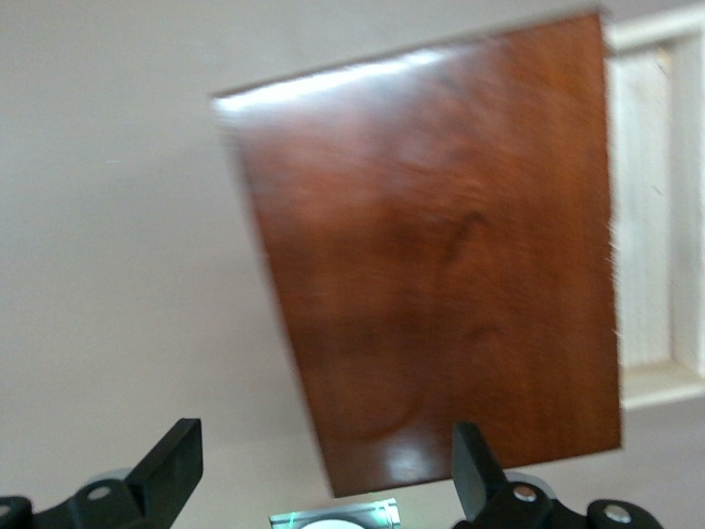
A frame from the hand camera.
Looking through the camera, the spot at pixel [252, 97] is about 281 mm away.
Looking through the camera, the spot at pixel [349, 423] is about 355 mm away.
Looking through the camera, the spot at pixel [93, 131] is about 487 mm away.
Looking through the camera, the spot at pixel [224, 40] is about 460 mm away.
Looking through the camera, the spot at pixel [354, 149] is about 290 mm away.
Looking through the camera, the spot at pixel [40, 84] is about 473 mm away.
